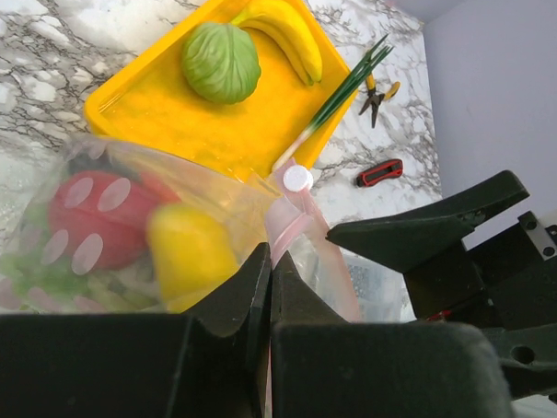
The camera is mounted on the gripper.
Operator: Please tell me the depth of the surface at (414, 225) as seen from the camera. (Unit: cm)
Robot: Maybe 22.4 centimeters.
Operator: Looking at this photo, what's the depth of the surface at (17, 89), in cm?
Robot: The depth is 36.6 centimeters.
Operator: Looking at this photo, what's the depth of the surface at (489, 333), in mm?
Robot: 172 millimeters.
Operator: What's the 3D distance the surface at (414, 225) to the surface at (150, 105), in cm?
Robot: 35.7 centimeters
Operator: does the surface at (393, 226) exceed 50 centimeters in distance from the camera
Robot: No.
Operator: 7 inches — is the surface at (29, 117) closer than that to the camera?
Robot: No.
